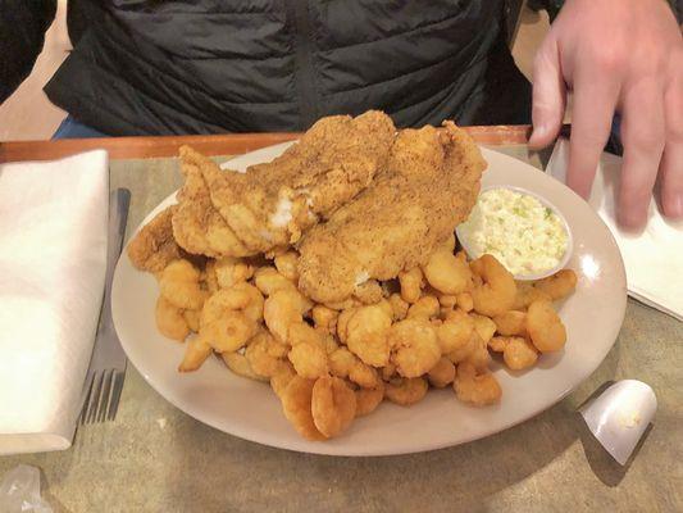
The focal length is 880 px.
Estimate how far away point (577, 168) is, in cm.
63.3
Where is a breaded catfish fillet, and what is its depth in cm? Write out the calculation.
Position in the image: (301, 181)
Edges: (181, 243), (394, 130)
Size in the image = sqrt((394 - 181)^2 + (243 - 130)^2) = 241 px
Real size ≈ 13.7 cm
Depth = focal length * real size / size in the image = 880 * 13.7 / 241 = 50.0 cm
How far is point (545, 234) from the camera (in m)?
0.570
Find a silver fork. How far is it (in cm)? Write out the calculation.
Position in the image: (105, 337)
Edges: (100, 420), (121, 189)
Size in the image = sqrt((121 - 100)^2 + (420 - 189)^2) = 232 px
Real size ≈ 14.2 cm
Depth = focal length * real size / size in the image = 880 * 14.2 / 232 = 53.9 cm
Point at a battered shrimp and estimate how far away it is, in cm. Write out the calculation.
Position in the image: (300, 407)
Edges: (292, 377), (309, 439)
Size in the image = sqrt((309 - 292)^2 + (439 - 377)^2) = 64 px
Real size ≈ 3.3 cm
Depth = focal length * real size / size in the image = 880 * 3.3 / 64 = 45.4 cm
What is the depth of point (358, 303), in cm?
49.9
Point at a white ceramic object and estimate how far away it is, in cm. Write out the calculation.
Position in the image: (438, 405)
Edges: (150, 382), (623, 313)
Size in the image = sqrt((623 - 150)^2 + (382 - 313)^2) = 478 px
Real size ≈ 26.7 cm
Depth = focal length * real size / size in the image = 880 * 26.7 / 478 = 49.2 cm
